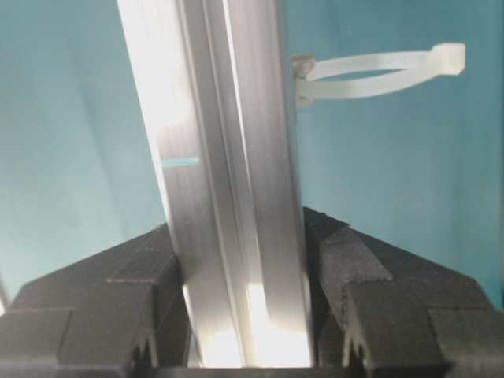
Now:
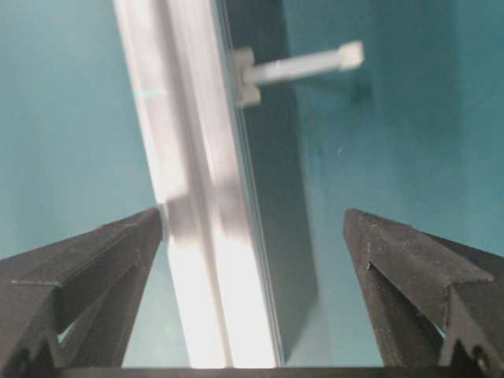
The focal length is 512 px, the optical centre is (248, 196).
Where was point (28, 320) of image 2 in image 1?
on the gripper
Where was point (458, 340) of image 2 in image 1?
on the gripper
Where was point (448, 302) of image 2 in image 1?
on the gripper
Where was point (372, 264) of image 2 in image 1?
on the gripper
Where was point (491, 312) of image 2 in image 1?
on the gripper
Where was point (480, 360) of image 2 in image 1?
on the gripper
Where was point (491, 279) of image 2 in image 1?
on the gripper
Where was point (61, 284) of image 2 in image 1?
on the gripper
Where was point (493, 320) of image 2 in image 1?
on the gripper
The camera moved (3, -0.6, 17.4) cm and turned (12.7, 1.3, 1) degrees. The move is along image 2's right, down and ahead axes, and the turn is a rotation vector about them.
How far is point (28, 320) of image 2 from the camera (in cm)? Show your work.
In image 1: it moves with the camera, so can't triangulate
Depth ~ 8.3 cm
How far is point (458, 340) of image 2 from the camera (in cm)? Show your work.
In image 1: it moves with the camera, so can't triangulate
Depth ~ 8.8 cm
